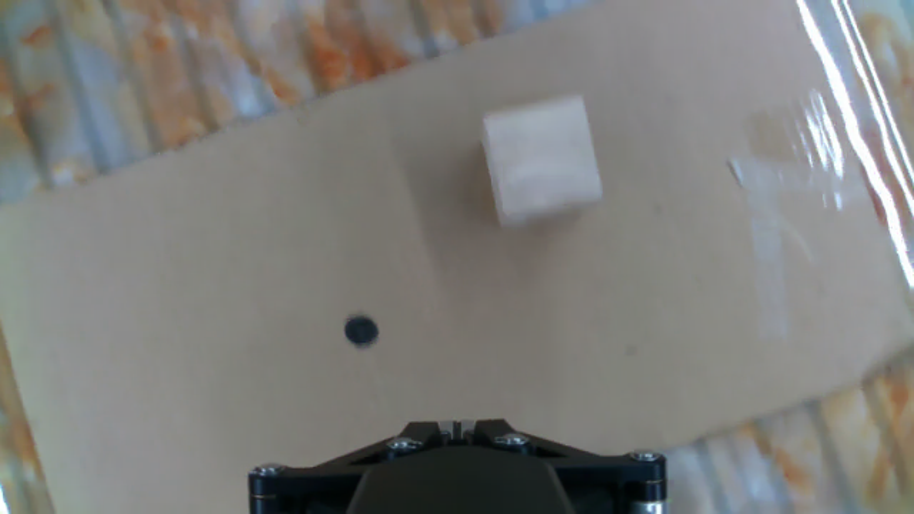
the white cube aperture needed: 0.06 m.
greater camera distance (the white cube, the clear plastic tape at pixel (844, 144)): The clear plastic tape.
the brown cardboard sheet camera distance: 0.43 m.
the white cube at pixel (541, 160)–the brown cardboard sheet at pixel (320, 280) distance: 0.17 m.
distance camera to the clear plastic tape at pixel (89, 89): 0.45 m.
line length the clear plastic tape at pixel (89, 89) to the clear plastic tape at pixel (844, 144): 0.52 m.
